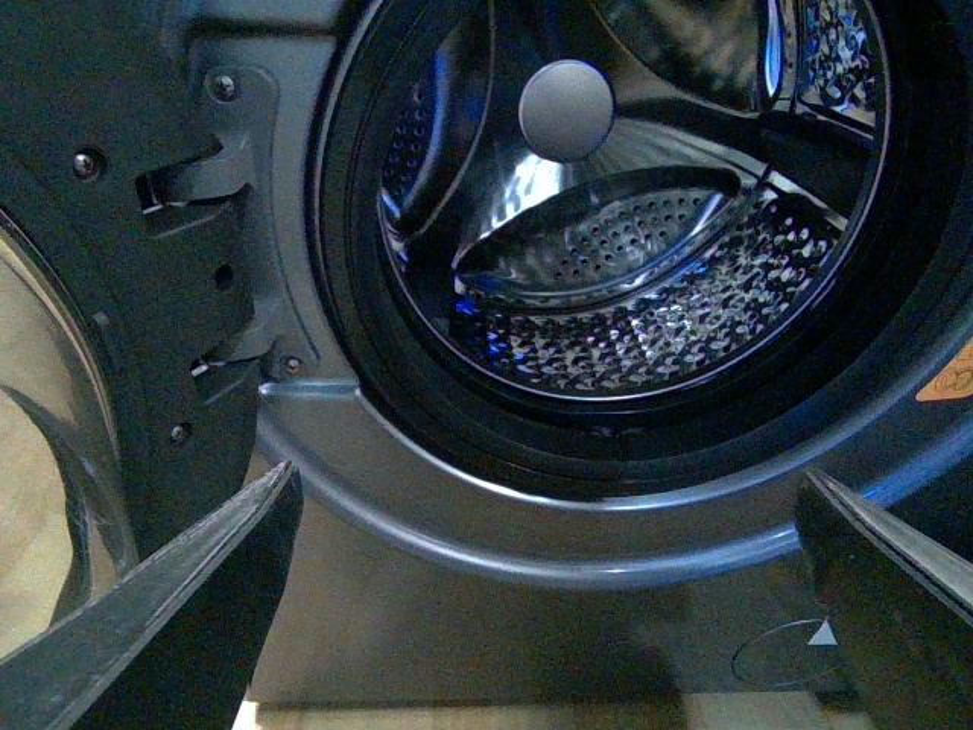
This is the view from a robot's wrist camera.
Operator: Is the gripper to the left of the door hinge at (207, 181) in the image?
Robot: no
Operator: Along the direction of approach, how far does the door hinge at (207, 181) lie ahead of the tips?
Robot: 7.7 inches from the fingertips.
